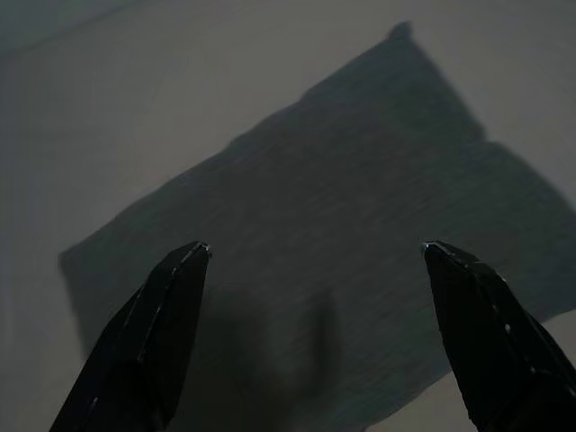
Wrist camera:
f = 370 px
Q: Along the viewing direction, how far away is the surface at column 448, row 341? Use mm.
A: Approx. 94 mm
Q: In this picture, how far from the camera is the surface at column 346, row 414? Use mm.
A: Approx. 245 mm
Q: Find the depth of the surface at column 176, row 355. Use mm.
A: Approx. 82 mm
Q: Need the farther of the surface at column 485, row 328 and the surface at column 274, row 270 from the camera.
A: The surface at column 274, row 270
